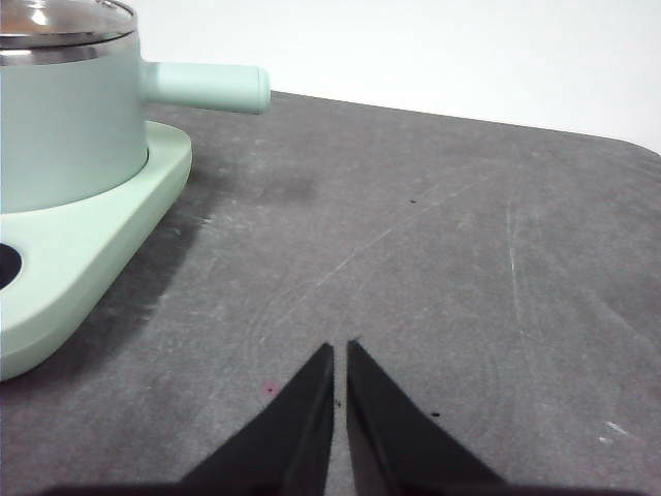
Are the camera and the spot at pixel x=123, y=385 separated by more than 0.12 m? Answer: yes
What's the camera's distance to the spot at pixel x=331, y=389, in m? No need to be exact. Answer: approx. 0.10 m
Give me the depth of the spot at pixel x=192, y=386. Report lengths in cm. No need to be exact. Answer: approx. 25 cm
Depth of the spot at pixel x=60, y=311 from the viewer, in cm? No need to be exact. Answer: approx. 22 cm
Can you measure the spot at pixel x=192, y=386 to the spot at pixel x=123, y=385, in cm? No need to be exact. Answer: approx. 3 cm
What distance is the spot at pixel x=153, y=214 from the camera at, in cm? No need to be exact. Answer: approx. 31 cm
